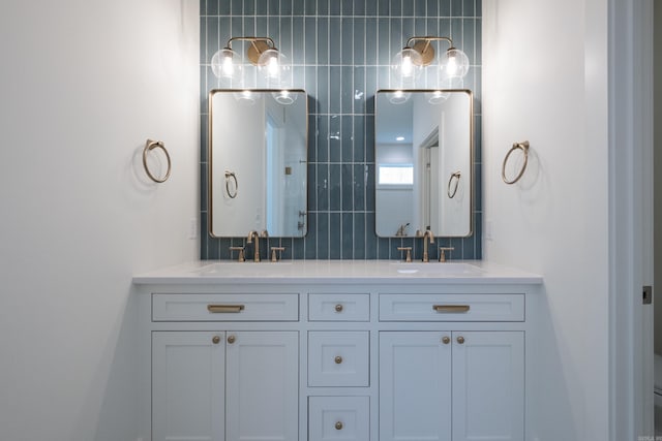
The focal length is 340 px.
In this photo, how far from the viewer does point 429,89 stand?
2.04 m

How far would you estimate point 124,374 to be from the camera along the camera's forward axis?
54.1 inches

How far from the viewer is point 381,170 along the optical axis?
206 cm

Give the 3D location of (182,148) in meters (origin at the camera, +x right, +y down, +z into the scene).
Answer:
(-0.81, -0.40, 1.88)

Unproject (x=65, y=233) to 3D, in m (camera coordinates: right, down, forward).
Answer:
(-0.86, 0.04, 1.10)

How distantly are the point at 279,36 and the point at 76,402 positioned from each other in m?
2.04

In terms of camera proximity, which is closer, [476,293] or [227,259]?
[476,293]

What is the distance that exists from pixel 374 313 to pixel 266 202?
968mm

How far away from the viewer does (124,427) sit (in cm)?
137

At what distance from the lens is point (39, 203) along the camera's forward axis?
1.01 meters

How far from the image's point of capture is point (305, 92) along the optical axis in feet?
6.73

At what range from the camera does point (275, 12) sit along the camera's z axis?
2.07m

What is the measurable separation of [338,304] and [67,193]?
1.05 metres

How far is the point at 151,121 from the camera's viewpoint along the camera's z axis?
1.58 m

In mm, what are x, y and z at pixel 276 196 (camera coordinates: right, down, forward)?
(-325, -142, 2045)

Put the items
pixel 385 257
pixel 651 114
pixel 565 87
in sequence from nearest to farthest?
pixel 651 114, pixel 565 87, pixel 385 257

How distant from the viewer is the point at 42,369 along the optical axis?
1.02 m

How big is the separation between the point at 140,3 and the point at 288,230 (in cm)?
129

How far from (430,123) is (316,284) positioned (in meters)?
1.22

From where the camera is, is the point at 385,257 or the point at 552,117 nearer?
the point at 552,117

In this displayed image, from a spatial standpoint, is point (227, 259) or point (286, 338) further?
point (227, 259)

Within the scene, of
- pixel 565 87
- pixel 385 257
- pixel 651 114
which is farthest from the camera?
pixel 385 257

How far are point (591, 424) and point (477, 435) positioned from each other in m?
0.44
